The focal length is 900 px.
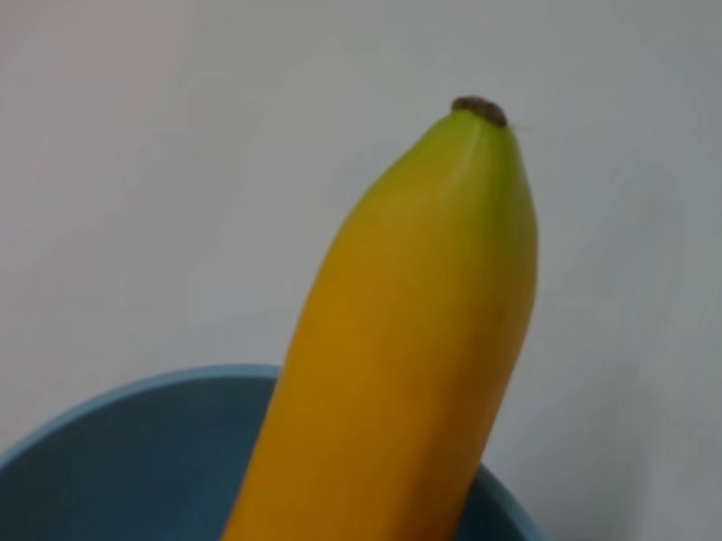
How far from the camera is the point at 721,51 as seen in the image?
0.298 m

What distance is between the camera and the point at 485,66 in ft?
1.056

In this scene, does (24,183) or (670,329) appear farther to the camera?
(24,183)

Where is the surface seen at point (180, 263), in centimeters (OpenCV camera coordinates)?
(-6.6, -0.2, 32.9)

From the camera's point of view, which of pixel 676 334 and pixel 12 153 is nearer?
pixel 676 334

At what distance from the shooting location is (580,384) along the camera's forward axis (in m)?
0.259

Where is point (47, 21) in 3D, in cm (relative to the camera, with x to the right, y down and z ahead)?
(-14.2, -11.2, 40.9)

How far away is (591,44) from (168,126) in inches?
6.43

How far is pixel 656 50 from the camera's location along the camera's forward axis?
306mm

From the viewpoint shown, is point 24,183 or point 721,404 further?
point 24,183

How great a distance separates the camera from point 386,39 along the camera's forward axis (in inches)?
13.59

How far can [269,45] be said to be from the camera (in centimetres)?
36.3

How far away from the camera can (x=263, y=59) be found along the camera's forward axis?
361 mm

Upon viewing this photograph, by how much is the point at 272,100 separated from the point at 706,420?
0.636 feet

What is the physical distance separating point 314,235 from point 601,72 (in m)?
0.112

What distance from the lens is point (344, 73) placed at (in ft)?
1.129

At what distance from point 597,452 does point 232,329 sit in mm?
127

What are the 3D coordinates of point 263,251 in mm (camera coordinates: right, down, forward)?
(-34, -7, 320)

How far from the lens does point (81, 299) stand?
33.6 cm

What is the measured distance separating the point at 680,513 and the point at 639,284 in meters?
0.066

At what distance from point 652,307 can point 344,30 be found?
166 millimetres
